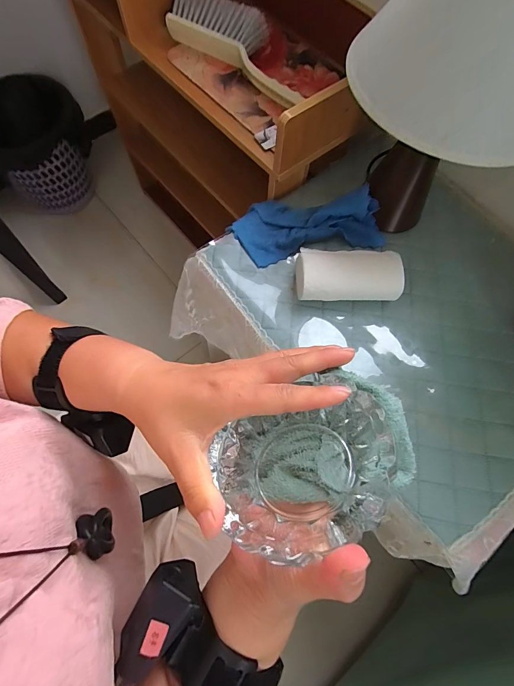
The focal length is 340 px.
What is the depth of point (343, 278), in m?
0.413
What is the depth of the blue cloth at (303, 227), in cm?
47.5
